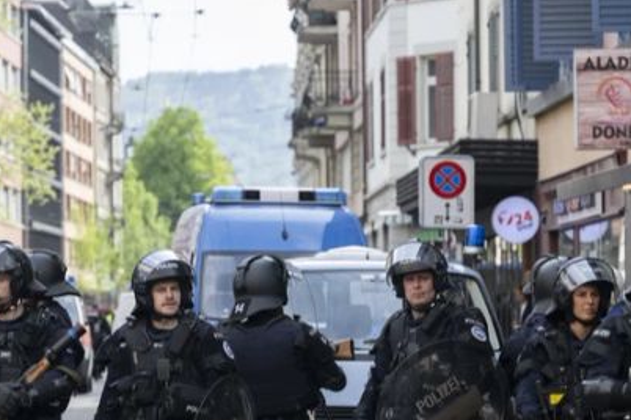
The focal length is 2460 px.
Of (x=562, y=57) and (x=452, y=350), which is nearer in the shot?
(x=452, y=350)

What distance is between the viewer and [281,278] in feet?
40.3

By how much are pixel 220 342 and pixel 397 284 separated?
1.06 m

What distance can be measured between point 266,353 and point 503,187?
24.5m

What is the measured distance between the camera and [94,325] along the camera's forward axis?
202ft

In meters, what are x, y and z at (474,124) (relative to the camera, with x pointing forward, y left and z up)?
(40.80, -2.63, 1.41)

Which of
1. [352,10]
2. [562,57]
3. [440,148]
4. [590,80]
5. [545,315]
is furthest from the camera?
[352,10]

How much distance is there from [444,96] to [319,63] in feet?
88.4

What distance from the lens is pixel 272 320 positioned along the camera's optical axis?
12.2m

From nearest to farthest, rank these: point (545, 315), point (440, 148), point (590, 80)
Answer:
1. point (545, 315)
2. point (590, 80)
3. point (440, 148)

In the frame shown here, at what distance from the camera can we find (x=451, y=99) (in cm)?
4983

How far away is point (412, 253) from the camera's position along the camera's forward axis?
11974mm

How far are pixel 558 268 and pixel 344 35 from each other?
181 ft

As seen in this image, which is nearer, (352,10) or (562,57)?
(562,57)

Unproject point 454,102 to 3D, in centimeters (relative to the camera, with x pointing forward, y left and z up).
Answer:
(4874, -274, 212)

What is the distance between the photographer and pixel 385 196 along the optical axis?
5458 cm

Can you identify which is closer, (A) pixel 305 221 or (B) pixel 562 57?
(A) pixel 305 221

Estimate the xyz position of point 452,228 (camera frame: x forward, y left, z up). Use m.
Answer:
(25.22, -1.41, -0.19)

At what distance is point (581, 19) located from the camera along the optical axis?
3046cm

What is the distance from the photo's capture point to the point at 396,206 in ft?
161

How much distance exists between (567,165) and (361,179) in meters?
30.9

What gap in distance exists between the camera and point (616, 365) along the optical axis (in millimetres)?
9794

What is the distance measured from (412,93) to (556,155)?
18806mm
